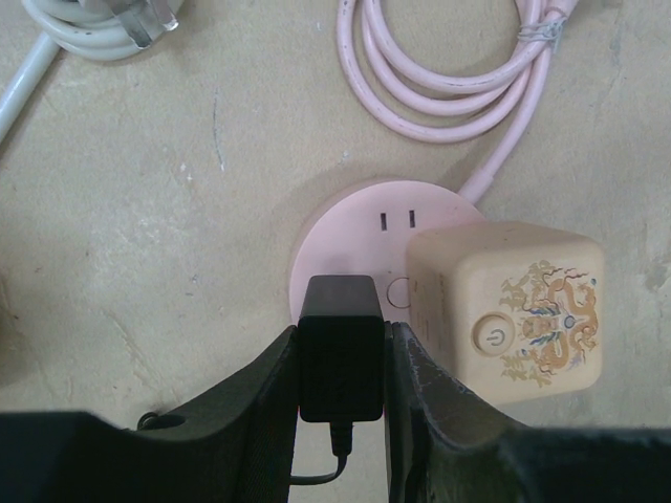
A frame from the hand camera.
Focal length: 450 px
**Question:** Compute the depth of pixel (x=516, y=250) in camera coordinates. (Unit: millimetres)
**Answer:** That's 141 mm.

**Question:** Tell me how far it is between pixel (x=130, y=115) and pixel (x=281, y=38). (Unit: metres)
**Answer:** 0.074 m or so.

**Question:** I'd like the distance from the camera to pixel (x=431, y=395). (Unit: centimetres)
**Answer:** It's about 8.4 cm away.

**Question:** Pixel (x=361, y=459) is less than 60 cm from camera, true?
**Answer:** Yes

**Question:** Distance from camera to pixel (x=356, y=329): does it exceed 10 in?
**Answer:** No

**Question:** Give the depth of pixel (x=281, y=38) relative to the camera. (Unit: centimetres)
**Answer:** It's roughly 20.3 cm from the lens.

